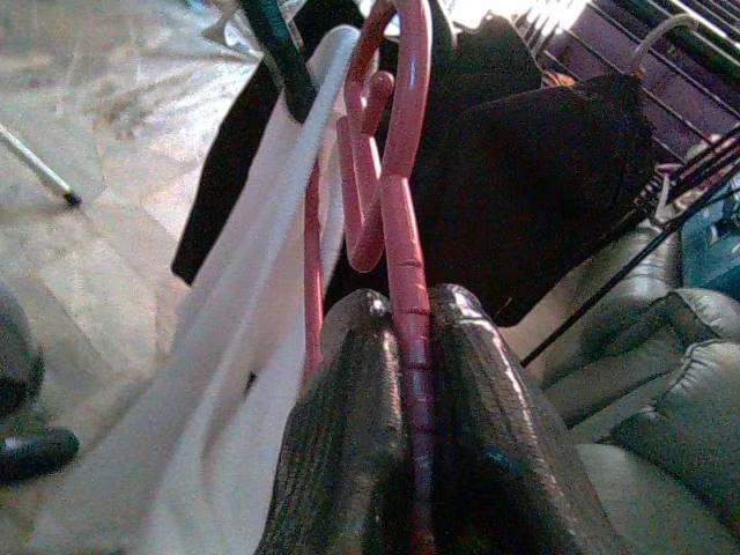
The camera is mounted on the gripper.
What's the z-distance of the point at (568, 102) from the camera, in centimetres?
It's 45.1 centimetres away.
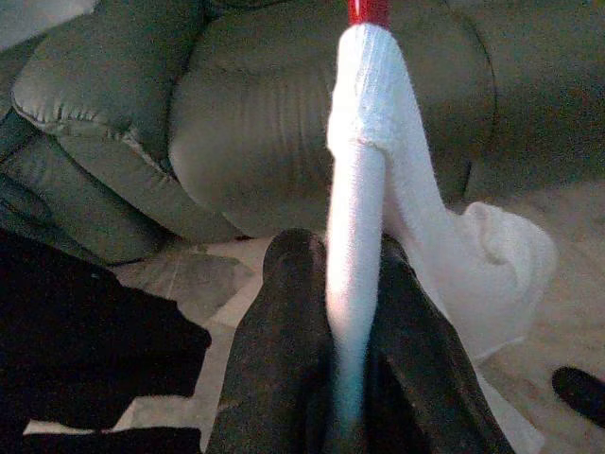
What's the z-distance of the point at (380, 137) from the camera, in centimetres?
It's 6.3 centimetres away.
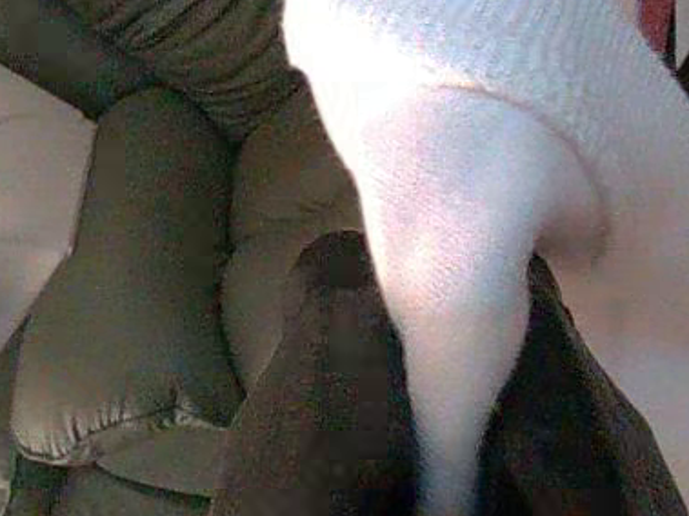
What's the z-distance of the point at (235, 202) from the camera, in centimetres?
It's 87.3 centimetres away.
